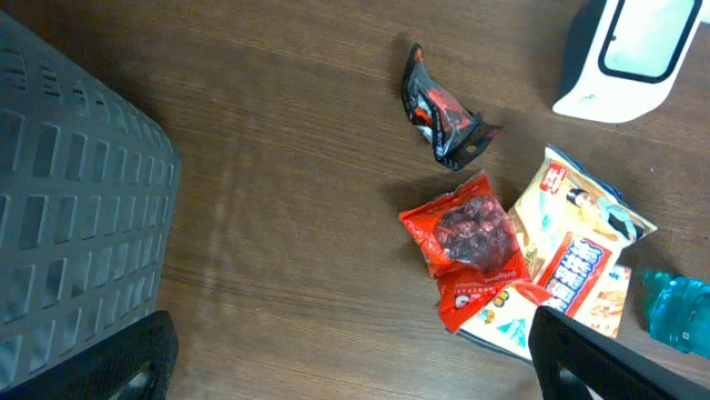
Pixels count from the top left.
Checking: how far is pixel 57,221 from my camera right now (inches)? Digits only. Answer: 7.6
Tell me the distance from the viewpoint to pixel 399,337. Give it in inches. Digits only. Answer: 15.7
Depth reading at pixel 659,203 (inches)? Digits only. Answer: 16.2
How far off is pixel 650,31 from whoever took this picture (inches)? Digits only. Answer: 13.1
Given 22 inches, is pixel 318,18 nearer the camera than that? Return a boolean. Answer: true
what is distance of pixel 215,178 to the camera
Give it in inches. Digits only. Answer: 15.6
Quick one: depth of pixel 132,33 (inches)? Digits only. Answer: 15.6
